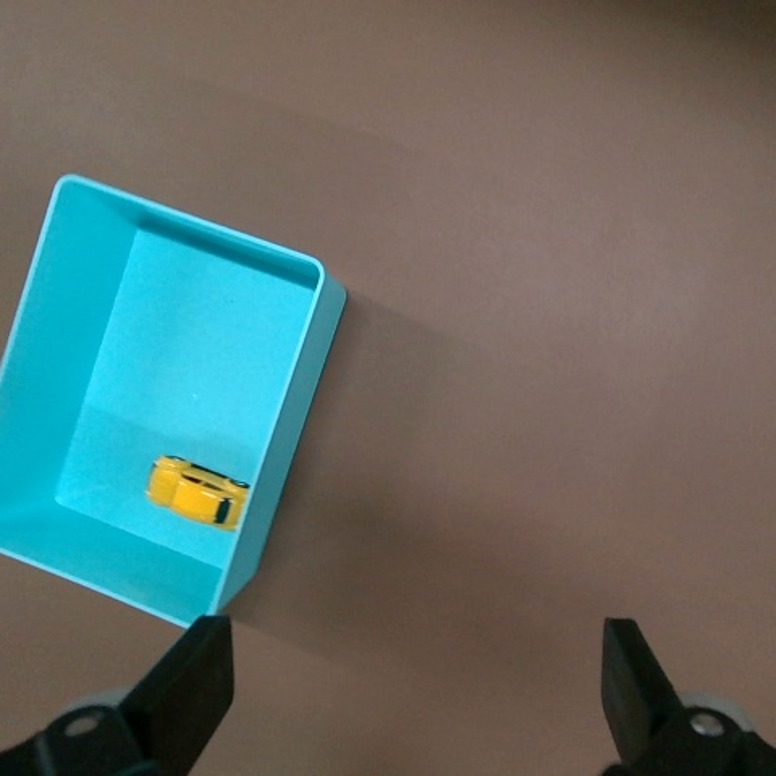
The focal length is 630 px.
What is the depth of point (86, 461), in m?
0.623
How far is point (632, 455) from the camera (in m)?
0.574
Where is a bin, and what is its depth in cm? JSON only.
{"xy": [34, 388], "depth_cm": 55.4}
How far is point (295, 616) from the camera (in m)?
0.610
